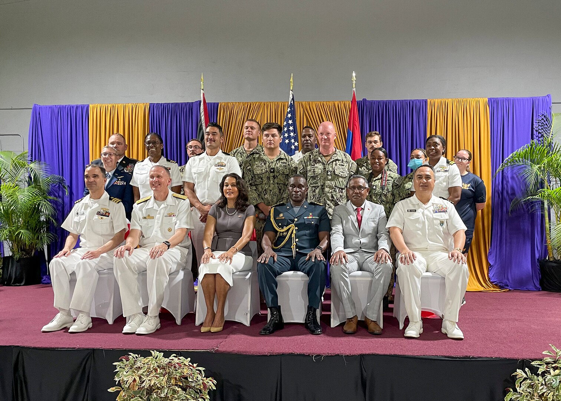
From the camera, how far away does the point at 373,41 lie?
21.5 feet

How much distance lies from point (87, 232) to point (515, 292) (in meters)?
4.84

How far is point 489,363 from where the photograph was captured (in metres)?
2.76

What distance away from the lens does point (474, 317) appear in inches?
155

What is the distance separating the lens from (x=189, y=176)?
14.8 ft

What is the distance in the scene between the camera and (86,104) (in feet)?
21.9

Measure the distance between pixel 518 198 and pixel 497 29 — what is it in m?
2.47

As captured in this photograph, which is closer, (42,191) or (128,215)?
(128,215)

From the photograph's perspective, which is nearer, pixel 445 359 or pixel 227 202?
pixel 445 359

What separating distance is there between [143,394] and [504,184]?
16.5ft

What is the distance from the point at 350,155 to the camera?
18.9 ft

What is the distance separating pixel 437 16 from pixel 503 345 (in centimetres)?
503

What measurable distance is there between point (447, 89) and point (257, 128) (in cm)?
336

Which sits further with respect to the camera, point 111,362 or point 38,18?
point 38,18

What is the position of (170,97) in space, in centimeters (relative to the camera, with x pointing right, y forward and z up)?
(-163, 674, 153)

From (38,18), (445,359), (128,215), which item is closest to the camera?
(445,359)

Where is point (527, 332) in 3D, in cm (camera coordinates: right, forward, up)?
(182, 336, -98)

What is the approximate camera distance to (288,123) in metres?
5.75

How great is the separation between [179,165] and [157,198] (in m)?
2.55

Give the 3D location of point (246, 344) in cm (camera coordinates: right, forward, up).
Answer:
(-23, 308, -97)

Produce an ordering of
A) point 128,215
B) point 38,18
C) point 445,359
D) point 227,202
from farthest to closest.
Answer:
point 38,18 → point 128,215 → point 227,202 → point 445,359

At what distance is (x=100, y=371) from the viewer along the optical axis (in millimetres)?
2959

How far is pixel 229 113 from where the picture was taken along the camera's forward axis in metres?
6.25
